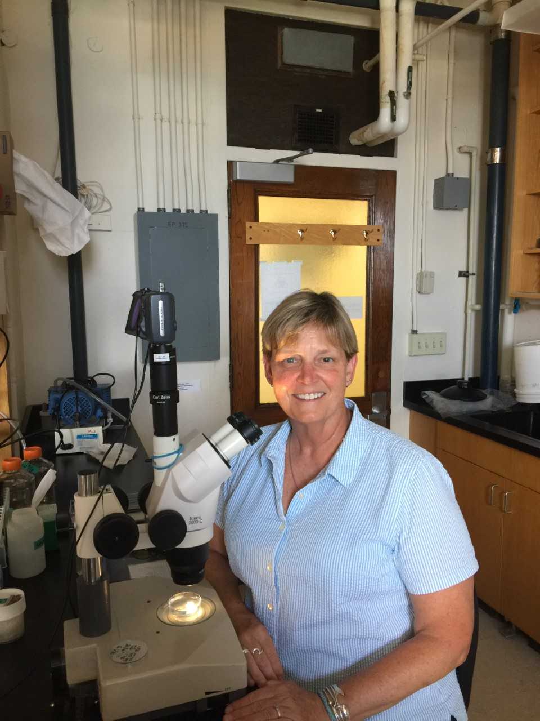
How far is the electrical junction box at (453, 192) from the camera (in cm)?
292.8
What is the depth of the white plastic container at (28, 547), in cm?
119.6
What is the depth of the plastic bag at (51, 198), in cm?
198.9
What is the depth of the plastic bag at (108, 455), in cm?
193.5
